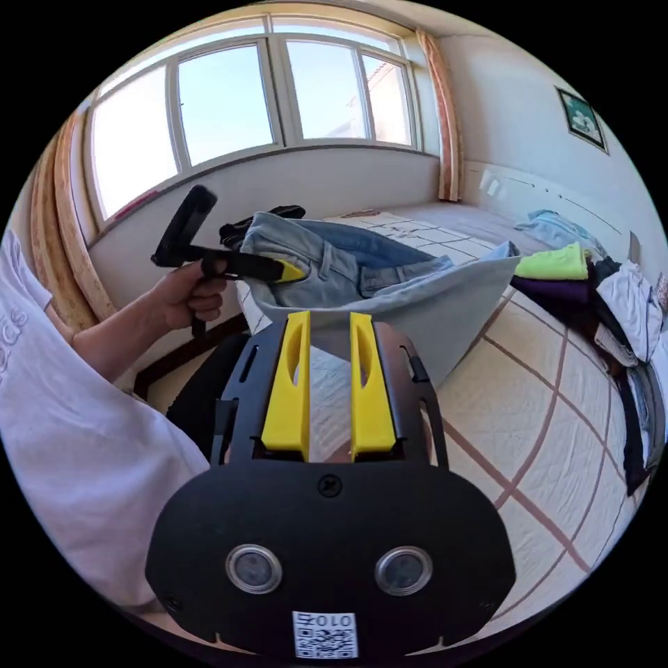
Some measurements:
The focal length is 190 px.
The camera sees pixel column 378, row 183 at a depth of 42.1 inches.
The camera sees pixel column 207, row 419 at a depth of 12.8 inches.
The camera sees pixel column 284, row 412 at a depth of 2.7 inches.
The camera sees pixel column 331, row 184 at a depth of 37.3 inches.
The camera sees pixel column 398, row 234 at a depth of 26.6 inches.
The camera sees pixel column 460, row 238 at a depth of 25.0 inches.
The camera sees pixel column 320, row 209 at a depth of 39.5 inches.
